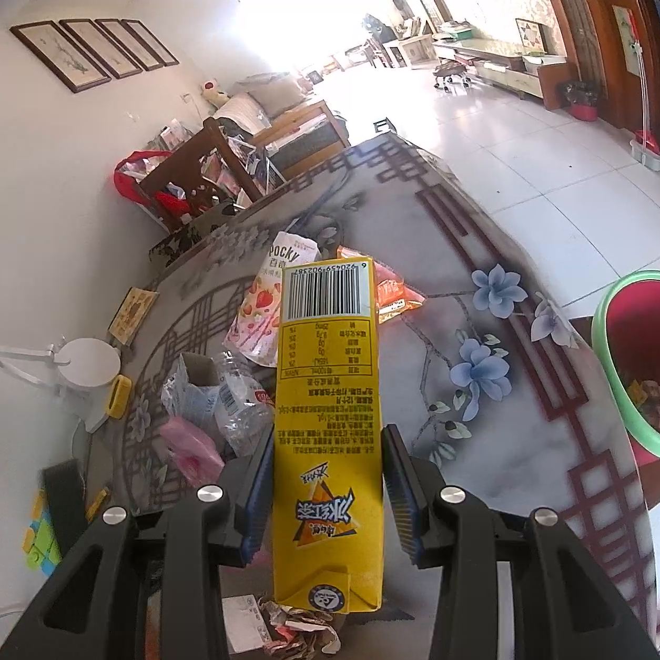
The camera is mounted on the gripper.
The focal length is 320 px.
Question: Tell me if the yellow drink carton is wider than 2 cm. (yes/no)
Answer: yes

